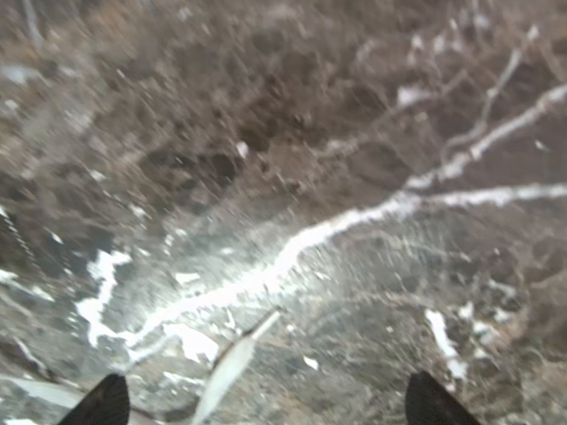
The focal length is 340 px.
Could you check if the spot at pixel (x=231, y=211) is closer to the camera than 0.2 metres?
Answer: Yes
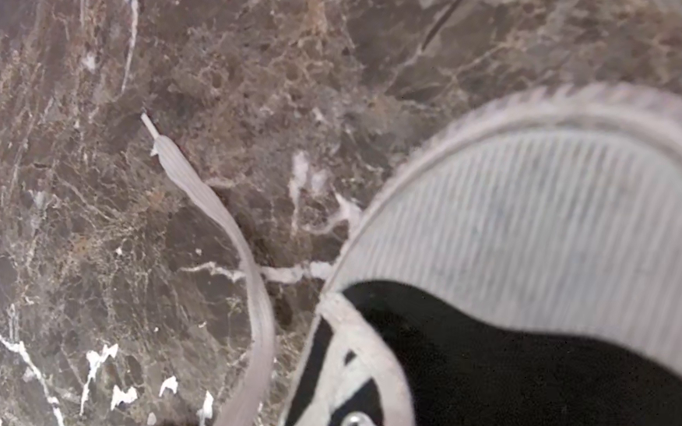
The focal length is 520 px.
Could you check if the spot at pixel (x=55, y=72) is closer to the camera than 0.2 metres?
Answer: No
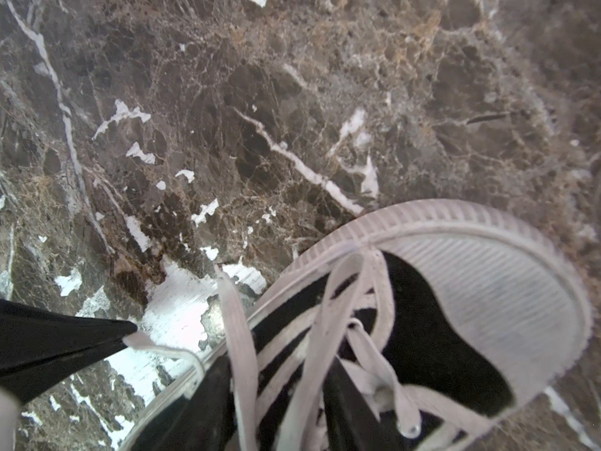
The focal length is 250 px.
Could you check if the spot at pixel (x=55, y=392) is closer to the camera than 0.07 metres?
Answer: No
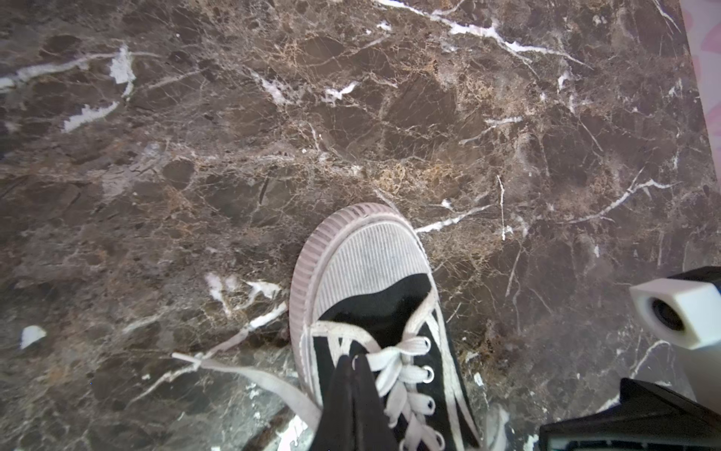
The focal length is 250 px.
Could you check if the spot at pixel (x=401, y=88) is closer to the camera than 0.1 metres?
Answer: No
